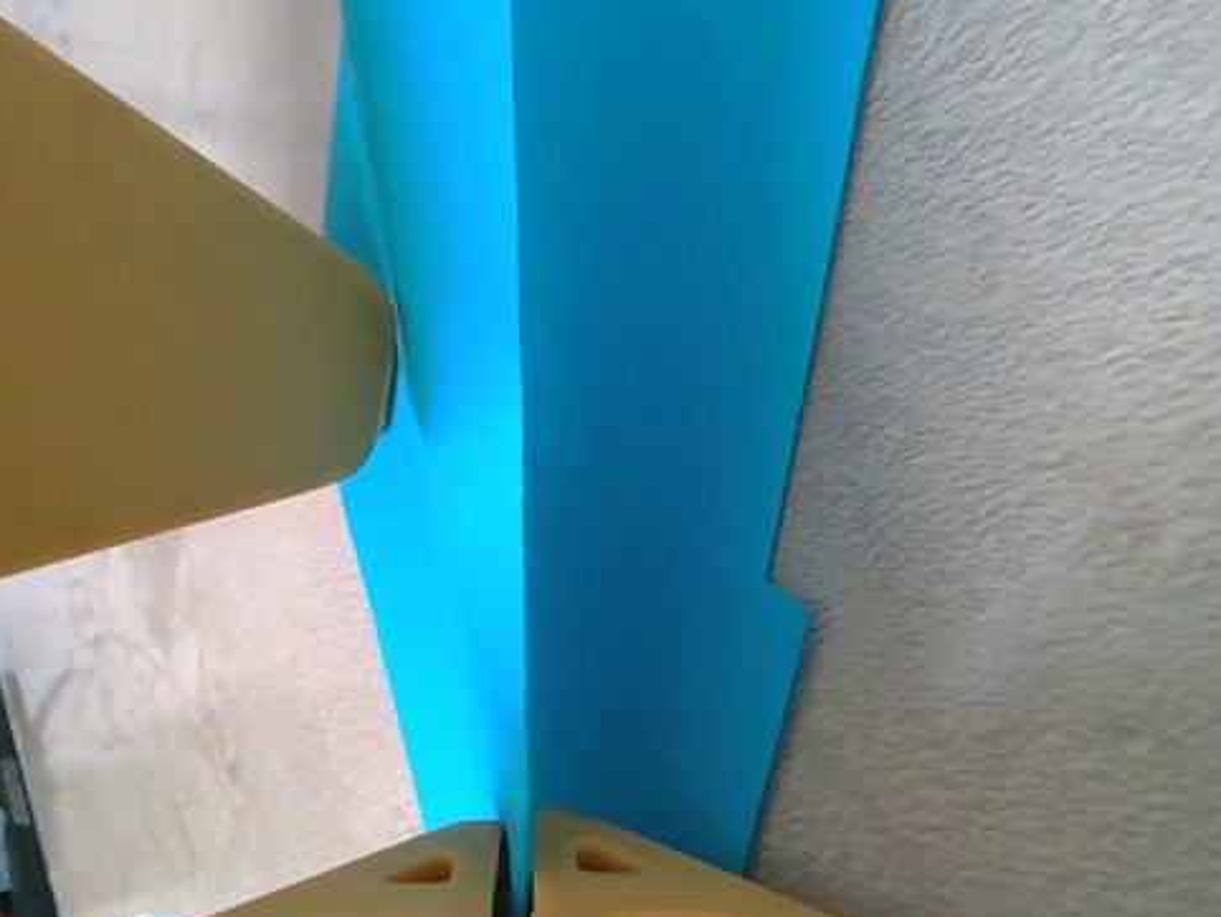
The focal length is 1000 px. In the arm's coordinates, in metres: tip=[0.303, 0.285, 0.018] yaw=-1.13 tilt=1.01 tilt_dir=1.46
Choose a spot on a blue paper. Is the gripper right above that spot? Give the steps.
Blue paper: pixel (647, 279)
Spot straight below the gripper: (611, 836)
Gap right in the image ≈ 0.017 m
Gap up in the image ≈ 0.052 m
Image right, in the arm's axes = (cos(yaw), sin(yaw)) = (cos(-1.13), sin(-1.13)) = (0.427, -0.904)
Image up, in the arm's axes = (-sin(yaw), cos(yaw)) = (0.904, 0.427)
Move = gap right × image right + gap up × image up = 0.017 × (0.427, -0.904) + 0.052 × (0.904, 0.427) = (0.054, 0.007) m
New position = tip + move = (0.303, 0.285) + (0.054, 0.007) = (0.357, 0.292) m
Length of the move = √(0.054² + 0.007²) = 0.054 m
Lined up (within 0.02 m)? 0.054 ≥ 0.02, so no
